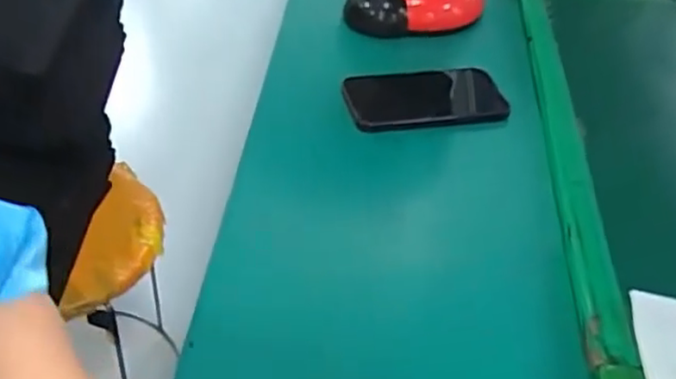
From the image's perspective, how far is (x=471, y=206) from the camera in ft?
2.24

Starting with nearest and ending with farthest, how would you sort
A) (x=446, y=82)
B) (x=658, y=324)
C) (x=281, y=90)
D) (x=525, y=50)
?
(x=658, y=324)
(x=446, y=82)
(x=525, y=50)
(x=281, y=90)

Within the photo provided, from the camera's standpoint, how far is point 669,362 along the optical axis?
1.473 ft

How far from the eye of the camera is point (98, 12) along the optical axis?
2.479 ft

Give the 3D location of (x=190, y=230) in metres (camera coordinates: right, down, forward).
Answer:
(-0.543, 0.150, 2.459)

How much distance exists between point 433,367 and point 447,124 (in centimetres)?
25.4

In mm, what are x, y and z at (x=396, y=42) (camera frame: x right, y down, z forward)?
(62, -156, 713)

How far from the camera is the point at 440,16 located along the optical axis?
775mm

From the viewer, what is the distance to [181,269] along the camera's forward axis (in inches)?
98.25

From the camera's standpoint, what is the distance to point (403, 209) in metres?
0.74

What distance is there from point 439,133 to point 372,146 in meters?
0.09

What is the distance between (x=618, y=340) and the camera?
1.538 feet

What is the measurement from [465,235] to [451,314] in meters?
0.08

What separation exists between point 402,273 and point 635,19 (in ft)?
1.48

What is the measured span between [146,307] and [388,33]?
802 millimetres

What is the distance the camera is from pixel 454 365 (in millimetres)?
688

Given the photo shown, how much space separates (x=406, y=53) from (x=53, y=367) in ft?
1.66

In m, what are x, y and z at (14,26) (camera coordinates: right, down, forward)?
(-0.310, -0.156, 0.641)

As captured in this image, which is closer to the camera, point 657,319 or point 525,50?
point 657,319

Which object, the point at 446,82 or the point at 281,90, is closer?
the point at 446,82

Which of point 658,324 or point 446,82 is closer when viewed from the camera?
point 658,324

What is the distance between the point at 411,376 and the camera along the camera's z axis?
70.9 centimetres

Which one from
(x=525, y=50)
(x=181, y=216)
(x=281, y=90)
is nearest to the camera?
(x=525, y=50)
